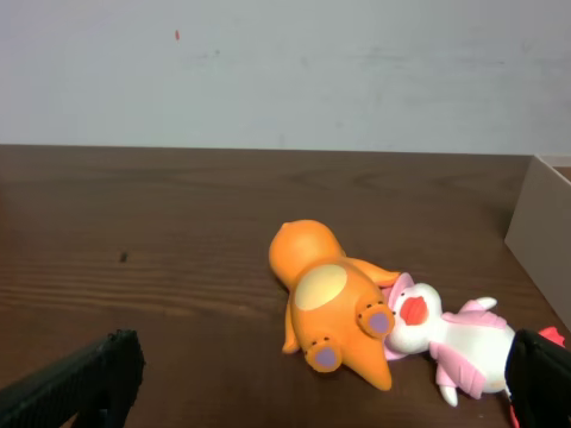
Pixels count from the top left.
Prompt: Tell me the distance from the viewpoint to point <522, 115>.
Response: Approx. 0.551m.

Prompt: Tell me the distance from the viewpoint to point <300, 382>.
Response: Approx. 0.271m.

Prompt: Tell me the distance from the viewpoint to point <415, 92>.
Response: Approx. 0.549m.

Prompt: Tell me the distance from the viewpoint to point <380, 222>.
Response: Approx. 0.435m.

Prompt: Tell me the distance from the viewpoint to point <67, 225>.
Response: Approx. 0.450m.

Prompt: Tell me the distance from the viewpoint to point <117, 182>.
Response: Approx. 0.537m.

